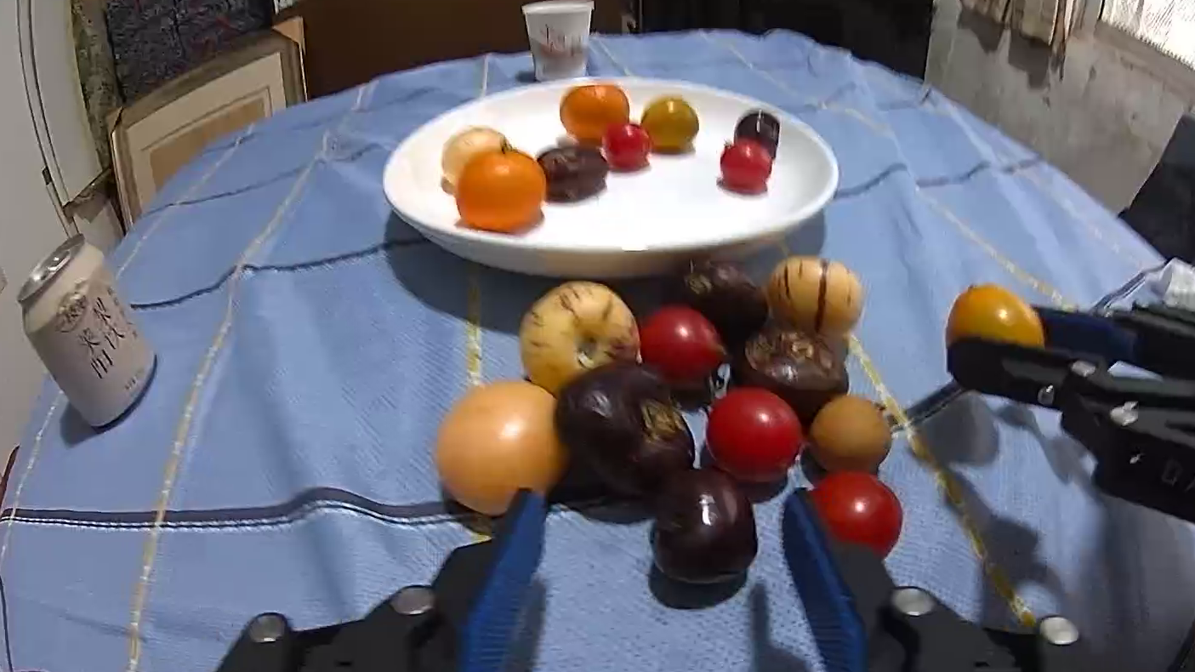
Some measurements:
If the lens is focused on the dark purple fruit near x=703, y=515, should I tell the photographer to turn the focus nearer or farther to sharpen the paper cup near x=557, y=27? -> Farther
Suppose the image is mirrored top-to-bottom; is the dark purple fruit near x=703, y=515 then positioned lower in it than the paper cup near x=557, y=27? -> No
